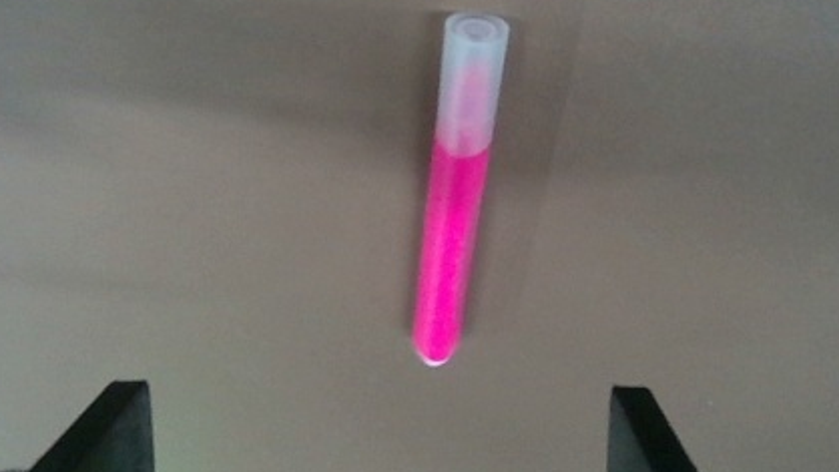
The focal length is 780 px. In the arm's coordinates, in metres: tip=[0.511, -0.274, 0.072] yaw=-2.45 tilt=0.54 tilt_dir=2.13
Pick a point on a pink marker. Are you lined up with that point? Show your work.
Pink marker: pixel (454, 223)
Where the gripper would land: (413, 194)
Error right in the image: about 0.012 m
Error up in the image: about -0.002 m
Image right, in the arm's axes = (cos(yaw), sin(yaw)) = (cos(-2.45), sin(-2.45)) = (-0.770, -0.638)
Image up, in the arm's axes = (-sin(yaw), cos(yaw)) = (0.638, -0.770)
Move = error right * image right + error up * image up = 0.012 * (-0.770, -0.638) + (-0.002) * (0.638, -0.770) = (-0.011, -0.006) m
Goal = tip + move = (0.511, -0.274) + (-0.011, -0.006) = (0.500, -0.280) m
Distance to move = sqrt((-0.011)^2 + (-0.006)^2) = 0.013 m
Lined up (within 0.02 m)? 0.013 < 0.02, so yes
